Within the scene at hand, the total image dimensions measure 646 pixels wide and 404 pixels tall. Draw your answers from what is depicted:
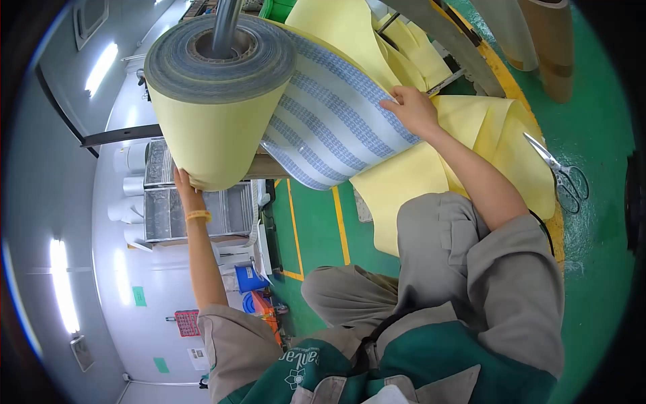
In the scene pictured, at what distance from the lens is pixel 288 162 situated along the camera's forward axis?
547mm

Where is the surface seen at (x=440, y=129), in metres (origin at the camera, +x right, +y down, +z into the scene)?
(0.174, -0.108, 0.259)

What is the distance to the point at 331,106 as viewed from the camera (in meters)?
0.389

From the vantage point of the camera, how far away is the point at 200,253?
0.349 metres

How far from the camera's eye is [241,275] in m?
2.479

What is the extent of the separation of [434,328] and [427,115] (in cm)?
29.0

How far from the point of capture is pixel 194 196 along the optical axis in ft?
1.333

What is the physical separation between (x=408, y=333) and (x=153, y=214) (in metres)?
2.996

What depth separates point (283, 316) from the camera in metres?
2.052

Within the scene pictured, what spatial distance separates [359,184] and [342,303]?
14.43 inches

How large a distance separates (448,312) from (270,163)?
0.606 meters

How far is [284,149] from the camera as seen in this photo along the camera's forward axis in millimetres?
528

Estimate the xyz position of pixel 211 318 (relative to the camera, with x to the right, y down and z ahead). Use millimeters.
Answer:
(-188, 195, 271)

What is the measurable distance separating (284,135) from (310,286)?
1.211 feet

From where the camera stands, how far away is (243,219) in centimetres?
276.5

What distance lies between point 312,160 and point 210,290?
1.216 ft

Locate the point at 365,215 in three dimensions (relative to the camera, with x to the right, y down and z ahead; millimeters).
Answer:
(159, 51, 776)

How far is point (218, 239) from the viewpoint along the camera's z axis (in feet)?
7.867
